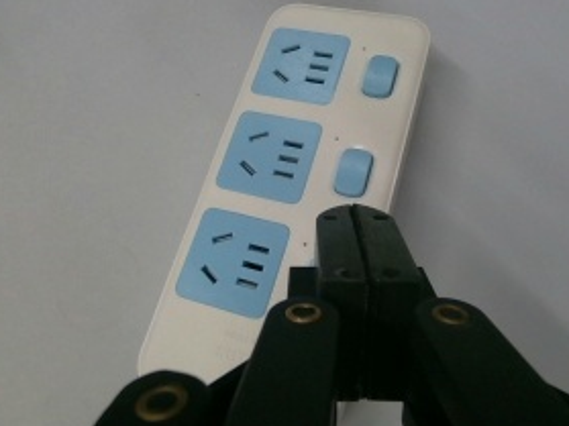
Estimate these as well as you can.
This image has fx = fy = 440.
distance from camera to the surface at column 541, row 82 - 185 mm
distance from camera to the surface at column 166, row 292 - 159 mm
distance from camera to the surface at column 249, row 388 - 56 mm
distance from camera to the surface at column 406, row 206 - 181 mm
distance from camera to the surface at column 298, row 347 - 63 mm
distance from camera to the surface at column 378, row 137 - 162 mm
